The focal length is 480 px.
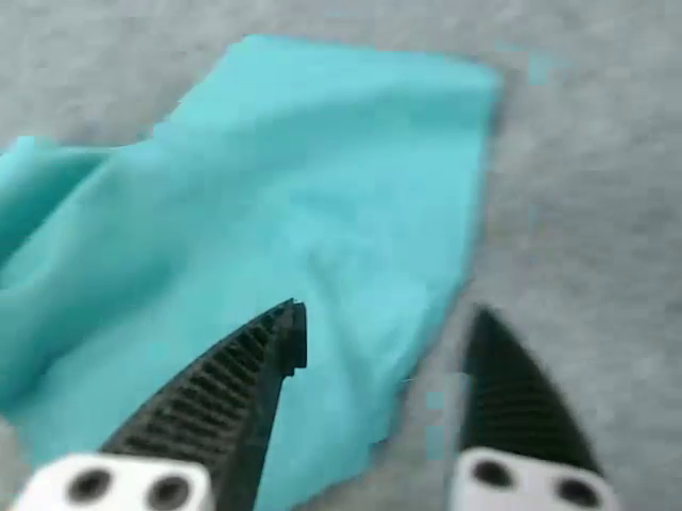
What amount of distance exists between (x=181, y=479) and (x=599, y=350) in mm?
172

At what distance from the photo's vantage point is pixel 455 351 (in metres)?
0.197

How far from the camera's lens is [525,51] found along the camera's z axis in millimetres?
181

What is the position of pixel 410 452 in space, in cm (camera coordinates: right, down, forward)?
(3.2, 8.6, 20.5)

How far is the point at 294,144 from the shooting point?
0.196 m

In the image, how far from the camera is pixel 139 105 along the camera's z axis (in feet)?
0.670

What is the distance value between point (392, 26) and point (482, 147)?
0.058m

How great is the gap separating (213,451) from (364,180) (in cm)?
13.2

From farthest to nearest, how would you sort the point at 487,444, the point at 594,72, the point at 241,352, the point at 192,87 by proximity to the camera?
the point at 192,87
the point at 594,72
the point at 241,352
the point at 487,444

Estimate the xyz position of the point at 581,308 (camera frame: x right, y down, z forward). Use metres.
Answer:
(0.096, 0.023, 0.189)

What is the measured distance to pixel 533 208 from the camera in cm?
18.7

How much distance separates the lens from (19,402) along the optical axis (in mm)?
230

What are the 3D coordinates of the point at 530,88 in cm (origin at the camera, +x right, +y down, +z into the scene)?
(7.3, -6.0, 18.2)

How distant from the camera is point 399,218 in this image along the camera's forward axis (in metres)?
0.194

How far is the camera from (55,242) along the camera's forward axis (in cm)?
21.6

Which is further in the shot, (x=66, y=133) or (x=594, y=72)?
(x=66, y=133)

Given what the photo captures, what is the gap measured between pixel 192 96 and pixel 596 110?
0.157 metres

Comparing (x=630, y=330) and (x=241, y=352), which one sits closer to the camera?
(x=241, y=352)

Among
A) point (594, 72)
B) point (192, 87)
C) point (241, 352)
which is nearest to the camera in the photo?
point (241, 352)

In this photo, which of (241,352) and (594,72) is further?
(594,72)

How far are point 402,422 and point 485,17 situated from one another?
164 millimetres

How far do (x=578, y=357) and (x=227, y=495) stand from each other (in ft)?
0.525

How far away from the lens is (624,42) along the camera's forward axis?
176mm
